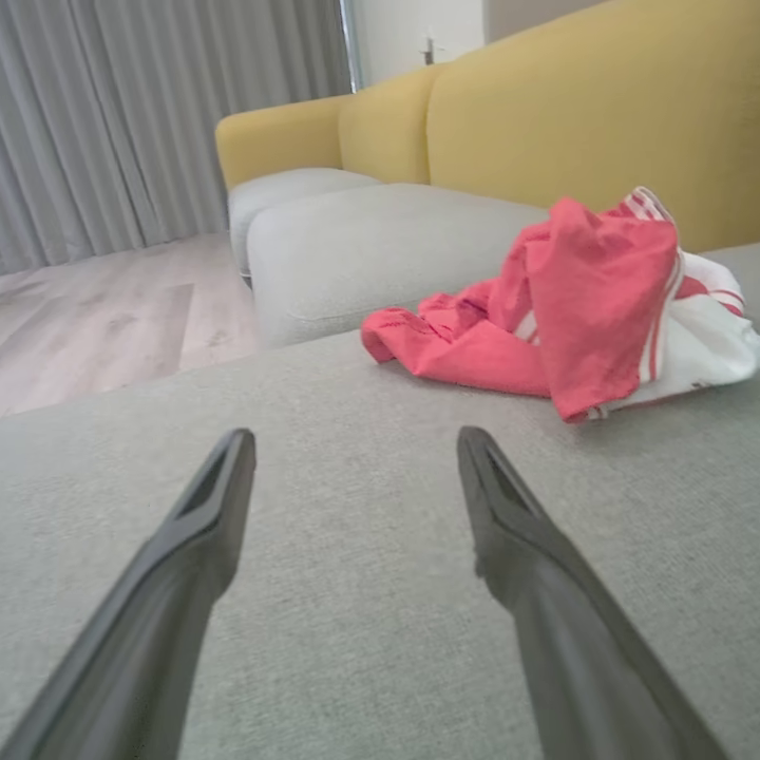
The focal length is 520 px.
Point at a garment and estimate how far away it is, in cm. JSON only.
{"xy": [603, 328], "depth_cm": 24.6}
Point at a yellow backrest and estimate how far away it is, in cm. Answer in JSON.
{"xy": [725, 101], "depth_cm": 61.9}
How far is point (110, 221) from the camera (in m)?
3.288
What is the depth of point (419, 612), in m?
0.191
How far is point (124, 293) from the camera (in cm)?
229.3
